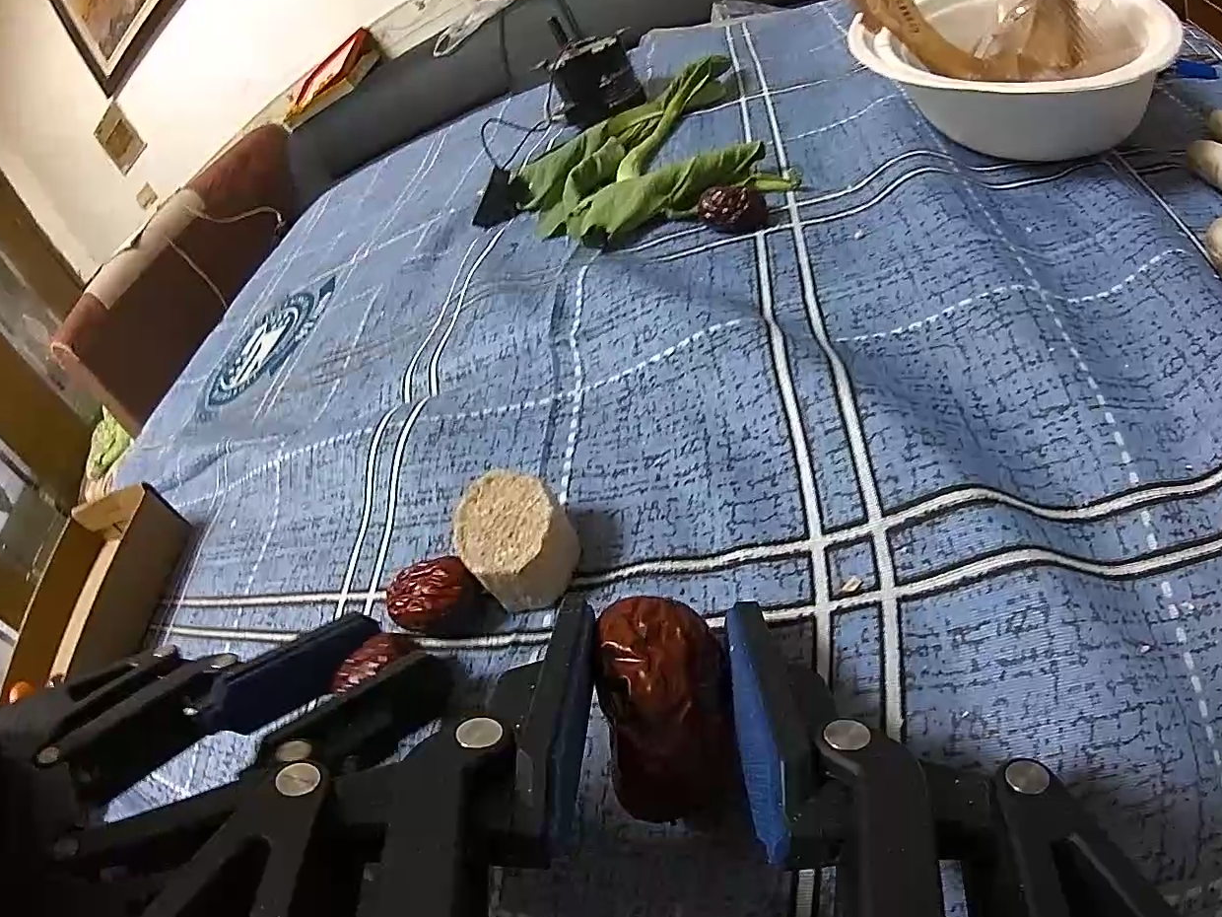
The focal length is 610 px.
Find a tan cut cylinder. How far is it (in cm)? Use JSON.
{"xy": [516, 538], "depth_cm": 14.4}
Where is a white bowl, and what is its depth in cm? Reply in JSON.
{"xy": [1069, 115], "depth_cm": 14.6}
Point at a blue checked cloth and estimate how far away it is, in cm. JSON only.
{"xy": [1020, 476], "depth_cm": 11.8}
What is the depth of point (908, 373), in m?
0.150
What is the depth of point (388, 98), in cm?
115.3
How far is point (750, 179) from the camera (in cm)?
23.3
